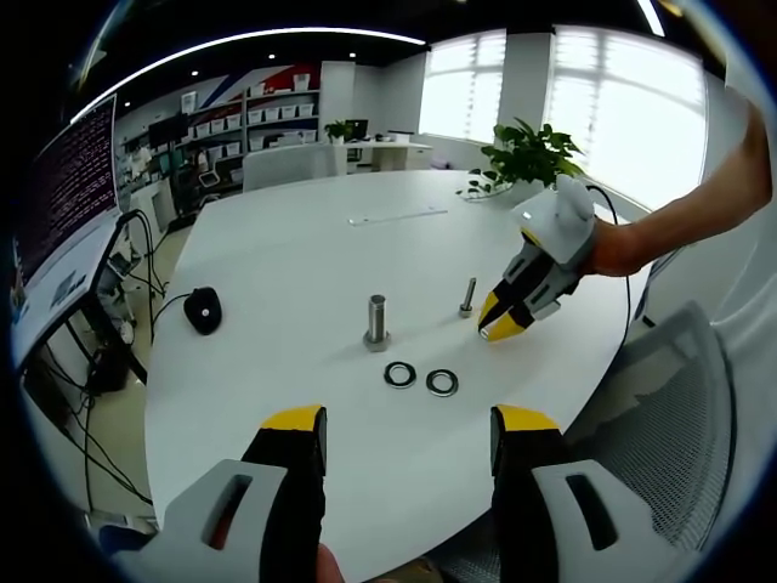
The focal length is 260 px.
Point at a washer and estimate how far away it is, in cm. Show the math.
Pixel: (401, 372)
Opposite edges: (384, 375), (415, 375)
Apparent size = 415 − 384 = 31 px
Physical size ≈ 3.5 cm
Distance = focal length × physical size / apparent size = 260 × 3.5 / 31 = 29.4 cm
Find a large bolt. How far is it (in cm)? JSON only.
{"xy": [375, 318], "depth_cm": 27.8}
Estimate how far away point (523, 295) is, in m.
0.294
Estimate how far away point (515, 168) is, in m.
0.825
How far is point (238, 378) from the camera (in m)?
0.247
